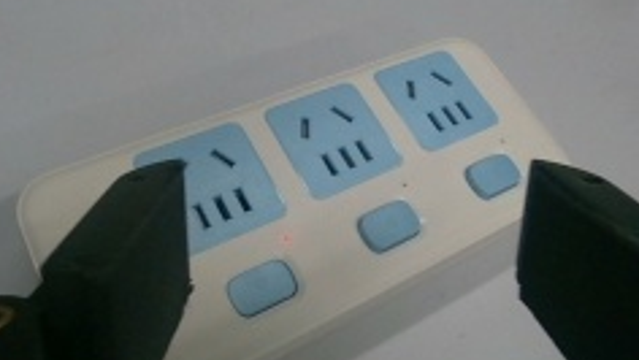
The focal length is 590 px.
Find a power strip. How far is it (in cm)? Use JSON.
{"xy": [353, 177], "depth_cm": 17.9}
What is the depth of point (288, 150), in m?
0.18
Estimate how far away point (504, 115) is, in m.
0.20
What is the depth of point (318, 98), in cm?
19.1
